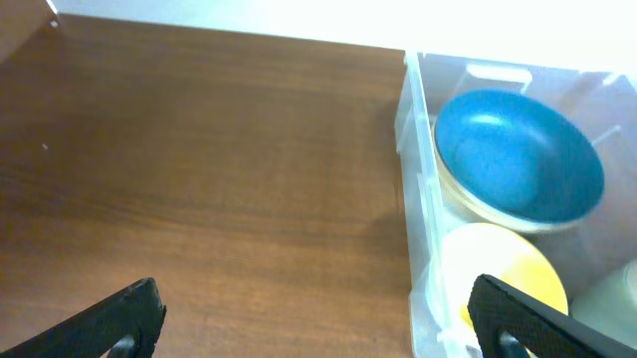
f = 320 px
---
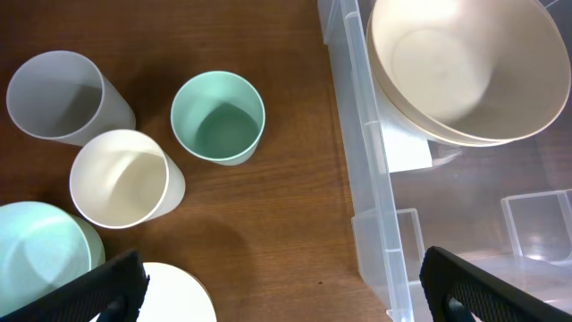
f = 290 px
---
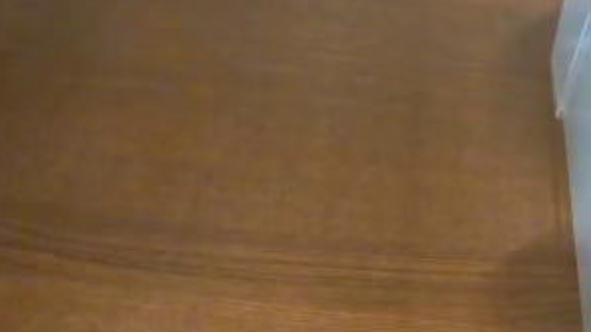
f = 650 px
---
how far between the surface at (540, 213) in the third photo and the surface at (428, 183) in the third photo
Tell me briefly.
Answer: Around 7.4 centimeters.
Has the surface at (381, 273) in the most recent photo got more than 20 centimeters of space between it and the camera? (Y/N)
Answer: Y
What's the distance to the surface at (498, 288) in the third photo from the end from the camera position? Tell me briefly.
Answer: I'd estimate 8.3 centimeters.
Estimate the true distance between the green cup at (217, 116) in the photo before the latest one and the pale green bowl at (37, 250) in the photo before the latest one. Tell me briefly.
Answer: 22.4 centimeters
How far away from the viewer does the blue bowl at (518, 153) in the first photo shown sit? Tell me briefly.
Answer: Roughly 45.0 centimeters.
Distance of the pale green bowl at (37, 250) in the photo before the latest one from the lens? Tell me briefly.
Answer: About 28.7 centimeters.
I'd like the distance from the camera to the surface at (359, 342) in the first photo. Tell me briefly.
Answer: Estimated at 33.1 centimeters.
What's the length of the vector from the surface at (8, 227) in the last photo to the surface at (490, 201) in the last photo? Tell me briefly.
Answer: Around 29.2 centimeters, point to point.
